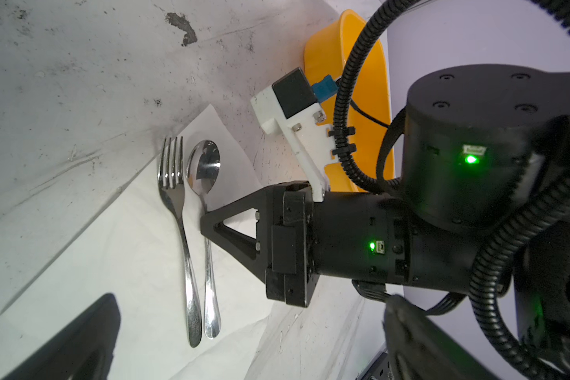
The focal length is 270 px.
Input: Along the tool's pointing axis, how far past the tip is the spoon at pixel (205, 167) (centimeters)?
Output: About 15.4cm, forward only.
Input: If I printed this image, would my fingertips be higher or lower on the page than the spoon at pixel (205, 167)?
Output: In the image, the fingertips appear lower than the spoon at pixel (205, 167).
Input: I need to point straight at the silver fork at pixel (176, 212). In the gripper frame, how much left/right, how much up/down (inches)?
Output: It's 2.5in to the left and 1.9in down.
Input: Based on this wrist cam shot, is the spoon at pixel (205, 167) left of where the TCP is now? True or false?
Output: true
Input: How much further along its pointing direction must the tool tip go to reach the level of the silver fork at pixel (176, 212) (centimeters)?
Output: Estimated 11.9cm.
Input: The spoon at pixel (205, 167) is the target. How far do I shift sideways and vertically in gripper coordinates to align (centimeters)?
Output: It's 4.3cm to the left and 2.8cm down in the gripper's frame.
